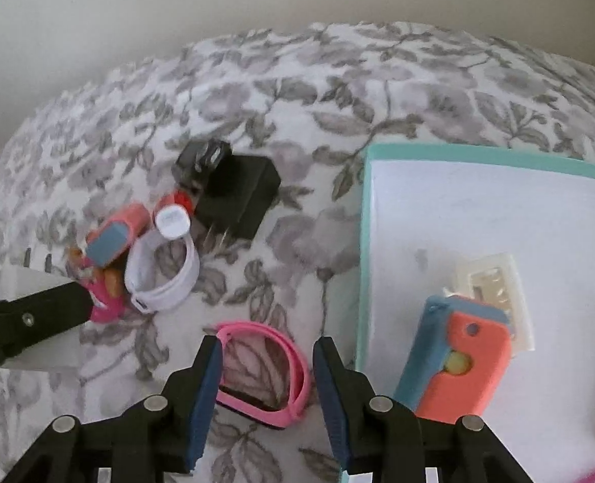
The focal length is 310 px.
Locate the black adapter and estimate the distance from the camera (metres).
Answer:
(239, 199), 0.194 metres

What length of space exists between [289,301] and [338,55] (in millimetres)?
279

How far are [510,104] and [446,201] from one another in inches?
5.50

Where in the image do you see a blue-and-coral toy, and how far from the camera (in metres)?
[458,362], 0.105 metres

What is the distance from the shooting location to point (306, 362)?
0.526 ft

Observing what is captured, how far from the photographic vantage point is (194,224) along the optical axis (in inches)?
8.83

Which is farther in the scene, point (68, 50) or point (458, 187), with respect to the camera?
point (68, 50)

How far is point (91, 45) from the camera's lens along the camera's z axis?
454mm

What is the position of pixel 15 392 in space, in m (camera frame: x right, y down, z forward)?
(-0.260, 0.138, 0.177)

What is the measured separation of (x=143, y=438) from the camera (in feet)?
0.180

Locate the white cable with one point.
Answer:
(162,280)

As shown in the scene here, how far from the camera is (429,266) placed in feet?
0.560

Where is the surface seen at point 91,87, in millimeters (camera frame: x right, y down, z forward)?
(-397, -318, 472)

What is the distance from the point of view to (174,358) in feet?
0.575

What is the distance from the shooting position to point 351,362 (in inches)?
6.17

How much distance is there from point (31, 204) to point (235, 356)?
0.373 m

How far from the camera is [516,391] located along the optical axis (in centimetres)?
12.4

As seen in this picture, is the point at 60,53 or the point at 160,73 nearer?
the point at 160,73

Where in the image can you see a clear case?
(494,285)

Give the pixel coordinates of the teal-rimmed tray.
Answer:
[366, 229]

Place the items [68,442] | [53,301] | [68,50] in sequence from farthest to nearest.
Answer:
[68,50] → [53,301] → [68,442]

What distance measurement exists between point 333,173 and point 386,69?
0.152 m

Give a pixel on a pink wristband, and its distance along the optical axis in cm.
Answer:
(264,375), 16.2 cm
